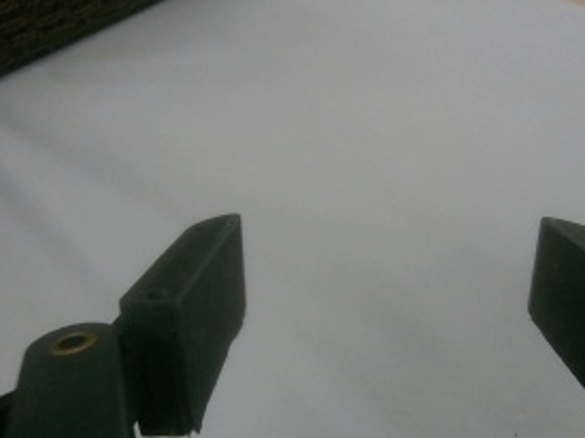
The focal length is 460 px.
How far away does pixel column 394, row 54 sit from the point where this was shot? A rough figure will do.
347mm
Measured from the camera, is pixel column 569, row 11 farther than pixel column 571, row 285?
Yes
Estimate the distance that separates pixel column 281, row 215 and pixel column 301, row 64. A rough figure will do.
142mm
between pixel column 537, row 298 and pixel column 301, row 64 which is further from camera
Pixel column 301, row 64
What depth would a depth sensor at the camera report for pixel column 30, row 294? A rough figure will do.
252mm
